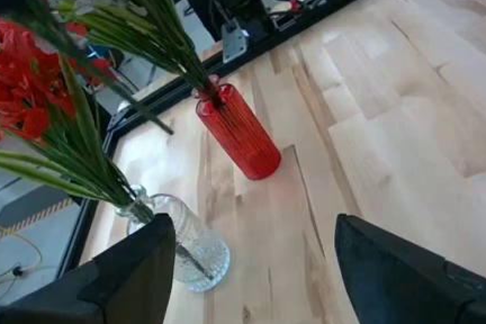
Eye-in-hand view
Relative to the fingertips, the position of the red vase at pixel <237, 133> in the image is higher.
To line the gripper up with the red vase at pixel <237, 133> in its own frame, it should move 4 mm to the right and 49 mm down.
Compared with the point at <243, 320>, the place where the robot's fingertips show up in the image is higher.
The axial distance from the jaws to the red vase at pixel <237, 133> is 297 mm.
